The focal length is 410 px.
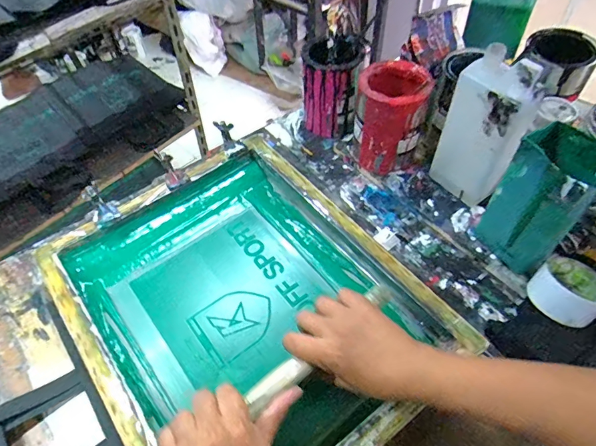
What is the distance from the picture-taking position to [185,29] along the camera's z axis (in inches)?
93.27

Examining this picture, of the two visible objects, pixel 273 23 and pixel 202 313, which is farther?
pixel 273 23

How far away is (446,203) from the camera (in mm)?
659

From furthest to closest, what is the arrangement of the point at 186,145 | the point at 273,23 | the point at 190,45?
the point at 190,45, the point at 273,23, the point at 186,145

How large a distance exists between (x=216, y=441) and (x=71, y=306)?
12.45 inches

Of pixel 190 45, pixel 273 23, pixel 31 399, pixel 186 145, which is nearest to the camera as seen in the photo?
pixel 31 399

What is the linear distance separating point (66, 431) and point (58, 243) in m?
0.264

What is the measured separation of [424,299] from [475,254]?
0.427 ft

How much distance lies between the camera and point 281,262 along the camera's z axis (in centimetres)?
62.4

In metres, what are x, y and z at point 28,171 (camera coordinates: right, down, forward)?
(-0.808, -0.151, 1.244)

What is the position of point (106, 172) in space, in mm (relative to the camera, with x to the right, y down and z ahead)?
(-582, -151, 1261)

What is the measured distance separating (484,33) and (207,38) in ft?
6.537

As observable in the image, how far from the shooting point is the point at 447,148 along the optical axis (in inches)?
25.71

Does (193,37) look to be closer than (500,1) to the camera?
No

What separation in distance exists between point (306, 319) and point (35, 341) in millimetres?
402

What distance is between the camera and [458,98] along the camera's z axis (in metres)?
0.585

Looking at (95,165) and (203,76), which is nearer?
(95,165)

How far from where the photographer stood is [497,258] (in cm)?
58.6

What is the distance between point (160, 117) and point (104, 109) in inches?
8.62

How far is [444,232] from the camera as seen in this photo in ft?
2.082

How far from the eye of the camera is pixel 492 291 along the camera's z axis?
0.583 m

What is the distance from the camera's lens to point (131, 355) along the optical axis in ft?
1.759

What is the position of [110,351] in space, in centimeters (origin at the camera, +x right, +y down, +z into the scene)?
(-24.8, 17.0, 53.5)
